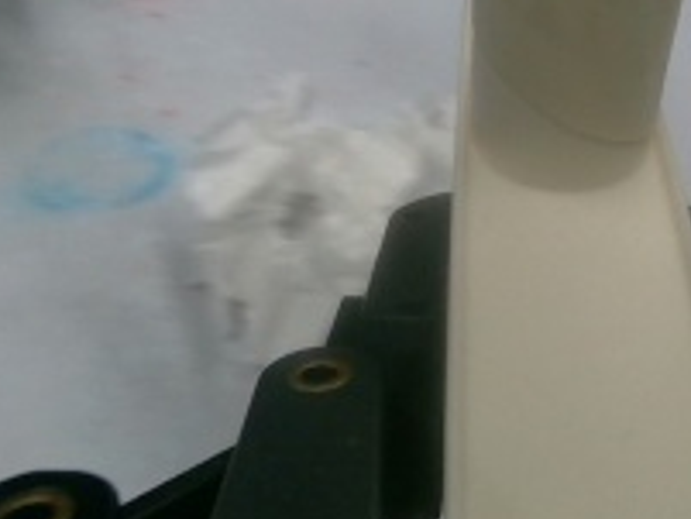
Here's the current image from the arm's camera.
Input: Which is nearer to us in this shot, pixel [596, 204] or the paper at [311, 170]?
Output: pixel [596, 204]
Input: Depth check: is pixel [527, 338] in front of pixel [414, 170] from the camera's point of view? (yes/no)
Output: yes
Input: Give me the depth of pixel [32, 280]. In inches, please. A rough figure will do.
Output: 10
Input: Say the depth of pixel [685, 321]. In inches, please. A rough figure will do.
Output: 3
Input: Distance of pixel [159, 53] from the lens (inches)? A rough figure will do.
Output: 13
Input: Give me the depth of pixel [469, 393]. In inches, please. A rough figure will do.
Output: 3
